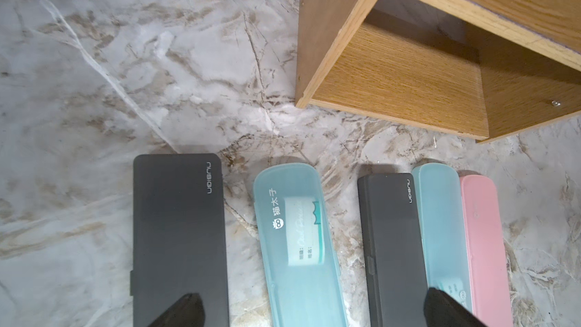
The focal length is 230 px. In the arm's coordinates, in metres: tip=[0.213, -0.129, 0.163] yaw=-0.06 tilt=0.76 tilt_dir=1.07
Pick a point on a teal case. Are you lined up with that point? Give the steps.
Teal case: pixel (301, 263)
Spot straight below the gripper: (257, 256)
Offset right in the image ≈ 0.040 m
Offset up in the image ≈ -0.007 m
Image right, in the arm's axes = (cos(yaw), sin(yaw)) = (cos(-0.06), sin(-0.06)) = (0.998, -0.060)
Image up, in the arm's axes = (-sin(yaw), cos(yaw)) = (0.060, 0.998)
Move = offset right × image right + offset up × image up = 0.040 × (0.998, -0.060) + (-0.007) × (0.060, 0.998) = (0.040, -0.009) m
Target = tip + move = (0.213, -0.129) + (0.040, -0.009) = (0.253, -0.138) m
Distance to move = √(0.040² + (-0.009)²) = 0.041 m
Lined up (within 0.02 m)? 0.041 ≥ 0.02, so no
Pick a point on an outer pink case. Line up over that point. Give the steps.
Outer pink case: pixel (486, 251)
Spot straight below the gripper: (257, 256)
Offset right in the image ≈ 0.321 m
Offset up in the image ≈ -0.007 m (measured in the arm's xy plane; from this camera angle, the point appears above the landing spot)
Image right, in the arm's axes = (cos(yaw), sin(yaw)) = (cos(-0.06), sin(-0.06)) = (0.998, -0.060)
Image up, in the arm's axes = (-sin(yaw), cos(yaw)) = (0.060, 0.998)
Move = offset right × image right + offset up × image up = 0.321 × (0.998, -0.060) + (-0.007) × (0.060, 0.998) = (0.320, -0.026) m
Target = tip + move = (0.213, -0.129) + (0.320, -0.026) = (0.533, -0.155) m
Distance to move = √(0.320² + (-0.026)²) = 0.321 m
Lined up before the move (within 0.02 m)? 0.321 ≥ 0.02, so no
